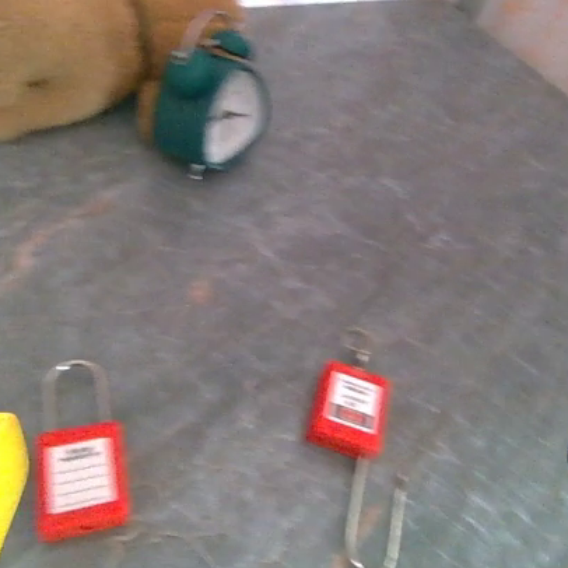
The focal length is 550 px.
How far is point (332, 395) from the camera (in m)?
0.313
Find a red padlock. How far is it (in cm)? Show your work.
Pixel: (81, 469)
Opposite edges: (38, 451), (123, 451)
Size in pixels = 123 - 38 = 85 px
Actual size ≈ 3.9 cm
Distance = focal length · actual size / size in pixels = 550 · 3.9 / 85 = 25.2 cm
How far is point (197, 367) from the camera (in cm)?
32.7
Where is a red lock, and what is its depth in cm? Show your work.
Pixel: (349, 413)
Opposite edges: (320, 384), (388, 401)
Size in pixels = √((388 - 320)² + (401 - 384)²) = 70 px
Actual size ≈ 4.1 cm
Distance = focal length · actual size / size in pixels = 550 · 4.1 / 70 = 32.2 cm
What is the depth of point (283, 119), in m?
0.510
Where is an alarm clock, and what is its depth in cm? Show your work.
Pixel: (213, 105)
Opposite edges: (165, 153), (251, 49)
Size in pixels = √((251 - 165)² + (153 - 49)²) = 135 px
Actual size ≈ 10.2 cm
Distance = focal length · actual size / size in pixels = 550 · 10.2 / 135 = 41.6 cm
